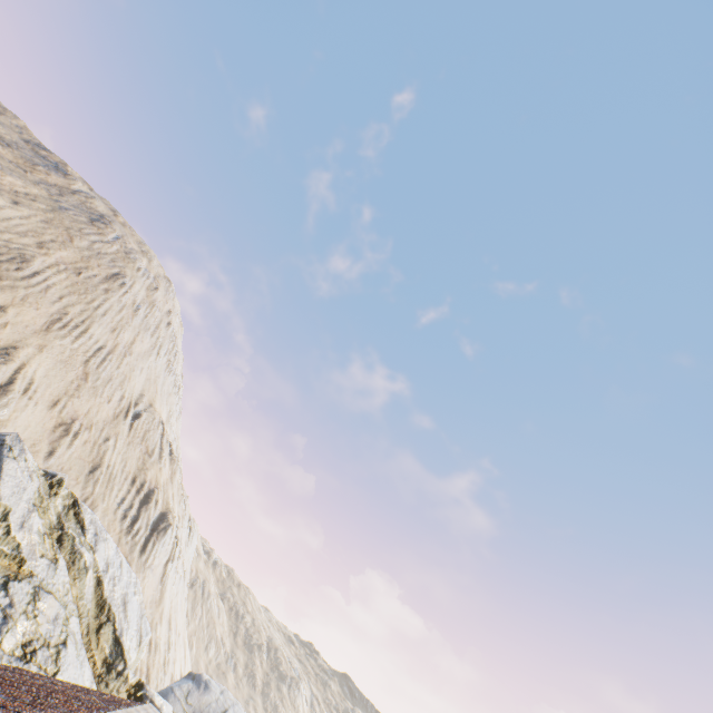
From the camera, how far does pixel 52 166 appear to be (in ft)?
194

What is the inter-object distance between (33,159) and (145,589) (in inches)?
2517

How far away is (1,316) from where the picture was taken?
31.6 m

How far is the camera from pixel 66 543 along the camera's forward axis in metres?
15.0

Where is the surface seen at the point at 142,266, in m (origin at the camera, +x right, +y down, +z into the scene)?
(-39.03, -16.32, 64.88)

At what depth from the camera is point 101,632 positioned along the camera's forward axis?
15047mm

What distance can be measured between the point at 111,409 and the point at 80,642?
121 feet

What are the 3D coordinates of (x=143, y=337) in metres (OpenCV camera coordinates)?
(-35.42, -3.24, 59.19)

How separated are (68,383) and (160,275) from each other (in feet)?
146

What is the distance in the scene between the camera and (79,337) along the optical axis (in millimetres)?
41812

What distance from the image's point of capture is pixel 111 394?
1774 inches

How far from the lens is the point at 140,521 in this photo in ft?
128

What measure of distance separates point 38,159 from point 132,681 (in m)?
73.2

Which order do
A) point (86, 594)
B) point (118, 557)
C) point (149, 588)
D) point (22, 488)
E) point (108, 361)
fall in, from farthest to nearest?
point (108, 361)
point (149, 588)
point (118, 557)
point (86, 594)
point (22, 488)

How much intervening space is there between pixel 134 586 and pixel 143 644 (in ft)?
8.45

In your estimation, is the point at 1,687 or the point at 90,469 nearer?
the point at 1,687

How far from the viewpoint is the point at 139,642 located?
16578mm

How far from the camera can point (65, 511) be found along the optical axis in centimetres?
1585

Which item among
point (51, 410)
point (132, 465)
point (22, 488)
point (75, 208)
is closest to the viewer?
point (22, 488)

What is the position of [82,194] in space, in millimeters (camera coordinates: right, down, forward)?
(-47446, -28120, 61844)

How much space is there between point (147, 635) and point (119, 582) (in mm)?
3092

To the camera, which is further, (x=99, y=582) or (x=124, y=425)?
(x=124, y=425)

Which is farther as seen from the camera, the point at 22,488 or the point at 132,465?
the point at 132,465
